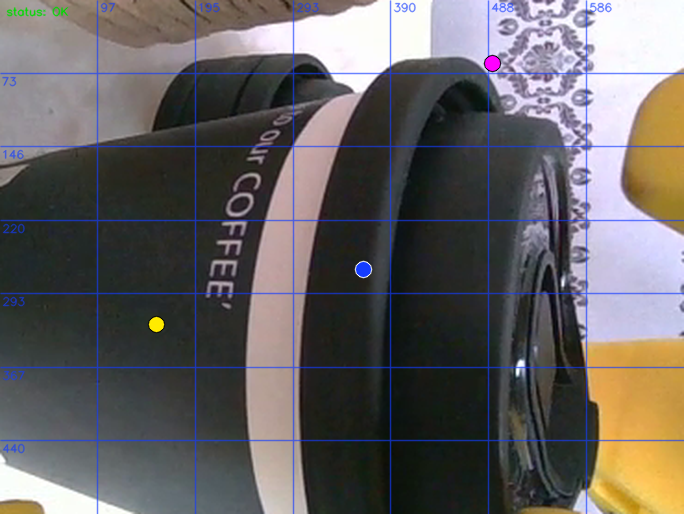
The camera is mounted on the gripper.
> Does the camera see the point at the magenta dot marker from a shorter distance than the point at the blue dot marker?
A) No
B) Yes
A
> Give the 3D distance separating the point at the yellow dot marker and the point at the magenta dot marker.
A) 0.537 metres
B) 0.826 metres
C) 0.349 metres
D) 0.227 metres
A
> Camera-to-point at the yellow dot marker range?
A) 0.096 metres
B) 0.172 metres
A
